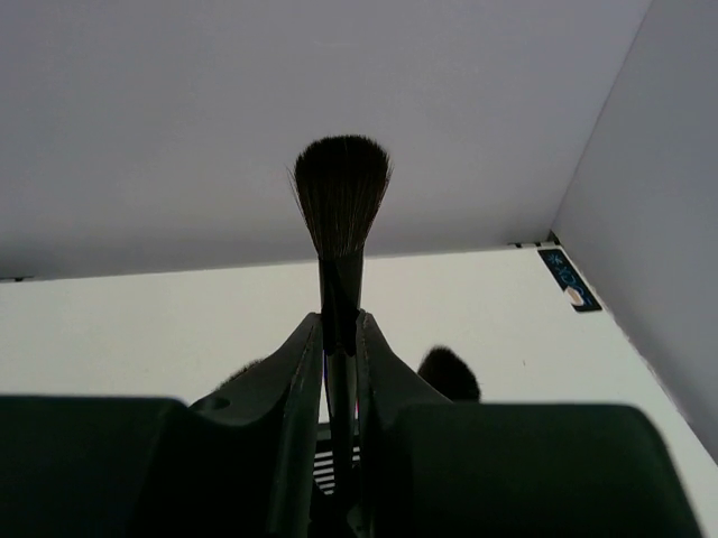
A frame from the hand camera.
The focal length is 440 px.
### Using depth, how far is the point at x=590, y=163 from the point at x=49, y=81? I need it in millimetres.
Somewhere around 588 mm.

### From the point at x=662, y=244, how far is the point at x=435, y=156? I need it in millimetres.
roughly 256 mm

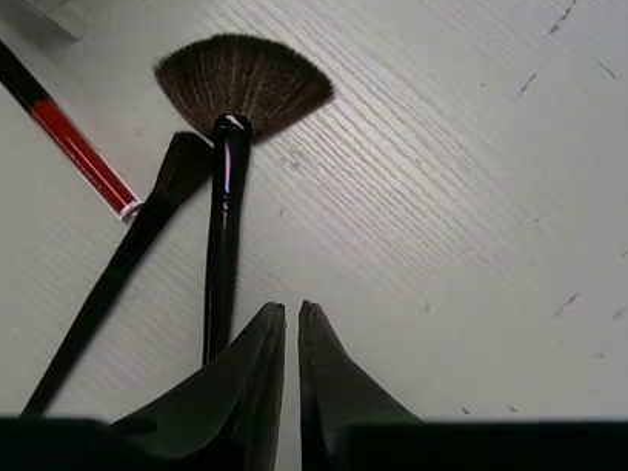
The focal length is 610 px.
### Using depth, how far is the point at x=23, y=171 from the point at x=599, y=303? I need it in millimetres.
Somewhere around 279 mm.

### From the point at x=519, y=54, how far is the point at x=142, y=160? I need it in millimetres.
roughly 184 mm

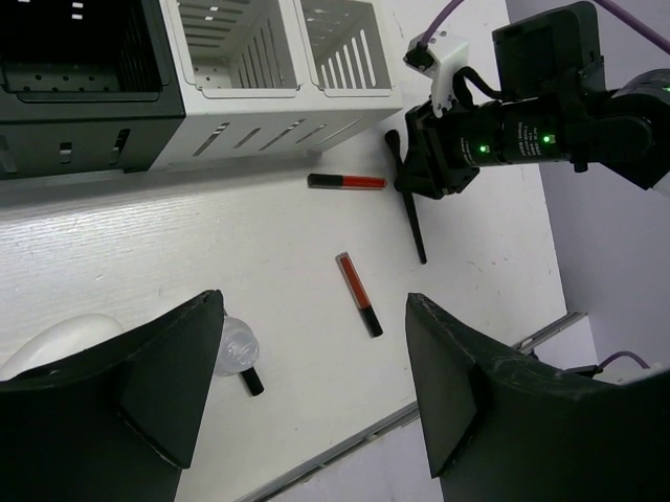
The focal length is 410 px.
### Using depth, how far is the point at x=635, y=333 from the point at x=152, y=49? I need it in millimetres.
Somewhere around 816 mm.

### From the point at x=496, y=89, how far is the point at x=592, y=277? I need it in millimetres.
roughly 371 mm

